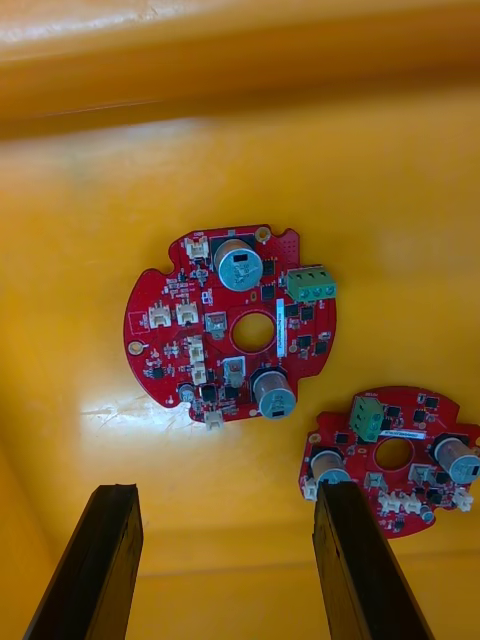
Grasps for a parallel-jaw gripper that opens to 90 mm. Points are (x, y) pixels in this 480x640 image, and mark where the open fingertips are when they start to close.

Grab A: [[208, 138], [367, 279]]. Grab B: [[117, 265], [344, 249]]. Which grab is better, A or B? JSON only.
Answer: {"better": "B", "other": "slips"}

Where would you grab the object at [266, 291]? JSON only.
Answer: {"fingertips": [[107, 331], [315, 331]]}

